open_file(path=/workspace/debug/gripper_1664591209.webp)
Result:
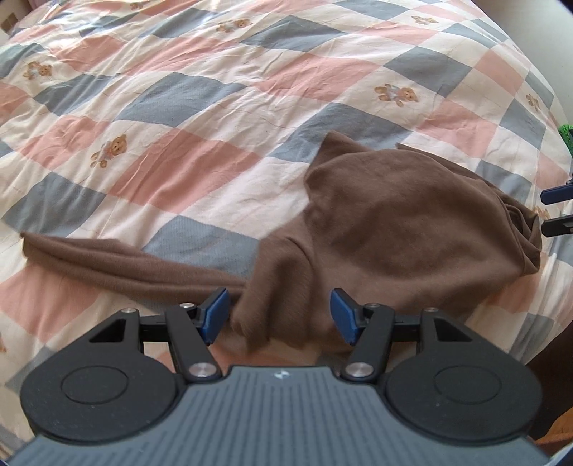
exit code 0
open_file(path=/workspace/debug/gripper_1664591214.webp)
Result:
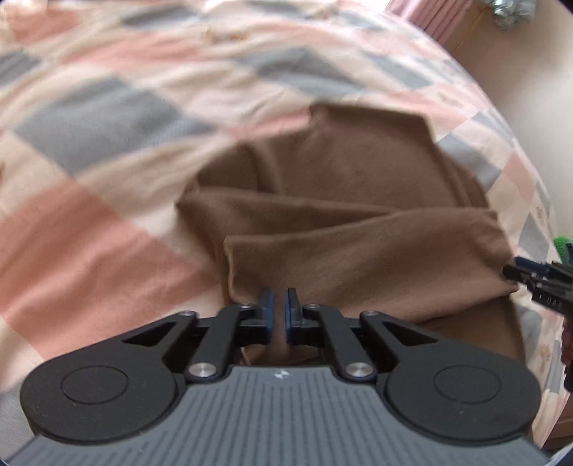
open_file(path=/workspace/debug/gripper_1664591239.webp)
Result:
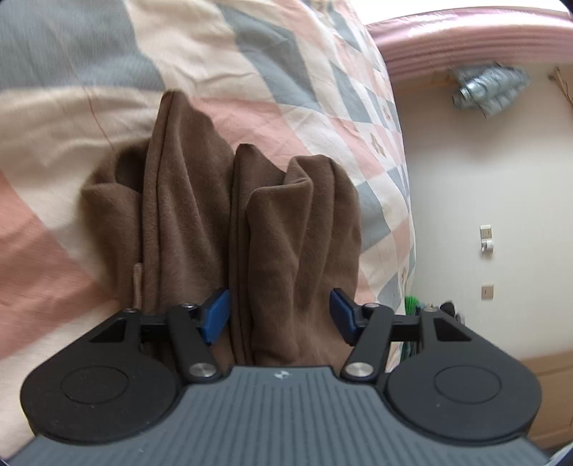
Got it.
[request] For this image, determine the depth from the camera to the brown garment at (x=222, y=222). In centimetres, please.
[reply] around 16.4 cm
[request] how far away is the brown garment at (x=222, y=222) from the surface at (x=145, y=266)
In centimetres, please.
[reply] around 5.8 cm
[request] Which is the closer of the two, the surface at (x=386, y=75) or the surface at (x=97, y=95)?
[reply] the surface at (x=97, y=95)
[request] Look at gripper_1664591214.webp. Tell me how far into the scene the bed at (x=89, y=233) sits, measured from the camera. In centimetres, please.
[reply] around 15.3 cm
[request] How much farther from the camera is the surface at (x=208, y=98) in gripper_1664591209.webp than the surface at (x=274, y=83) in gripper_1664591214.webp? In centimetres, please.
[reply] 7.8 cm
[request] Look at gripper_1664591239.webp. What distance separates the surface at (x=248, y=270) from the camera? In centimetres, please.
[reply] around 16.8 cm
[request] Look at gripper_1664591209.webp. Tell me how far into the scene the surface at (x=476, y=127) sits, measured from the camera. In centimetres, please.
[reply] around 39.3 cm
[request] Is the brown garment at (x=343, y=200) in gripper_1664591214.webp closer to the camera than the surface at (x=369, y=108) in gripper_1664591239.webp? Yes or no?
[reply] yes
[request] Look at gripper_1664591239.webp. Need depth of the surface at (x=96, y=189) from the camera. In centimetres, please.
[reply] around 10.9 cm
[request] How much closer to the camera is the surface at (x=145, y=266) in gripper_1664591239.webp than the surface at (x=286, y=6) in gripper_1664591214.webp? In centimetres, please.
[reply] 34.1 cm
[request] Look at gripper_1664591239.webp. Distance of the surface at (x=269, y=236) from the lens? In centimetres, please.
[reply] around 16.1 cm
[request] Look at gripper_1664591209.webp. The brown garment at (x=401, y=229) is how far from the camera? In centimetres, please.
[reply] around 26.5 cm
